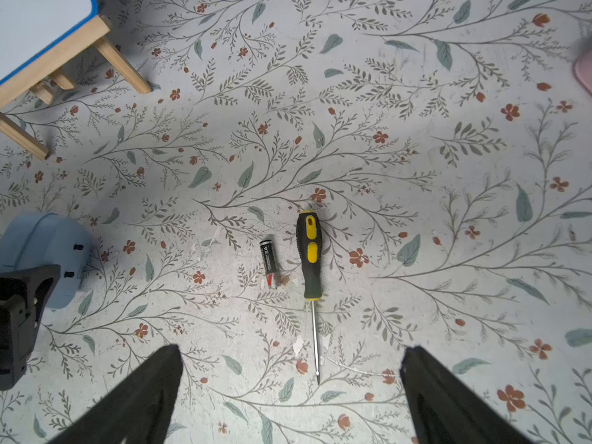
Who is nearer to the camera, the spot at pixel (164, 50) or the black-and-yellow screwdriver at (309, 258)?
the black-and-yellow screwdriver at (309, 258)
Can you tell how far the battery at (269, 263) is from the camera?
26.2 centimetres
camera to the alarm at (41, 254) distance pls
24.4 centimetres
Please tell me whether the spot at pixel (32, 140) or the spot at pixel (273, 398) is farther from the camera.
the spot at pixel (32, 140)
The spot at pixel (243, 174) and the spot at pixel (424, 402): which is further from the camera?
the spot at pixel (243, 174)
The spot at pixel (226, 282) is how far from the camera?
28.0 centimetres
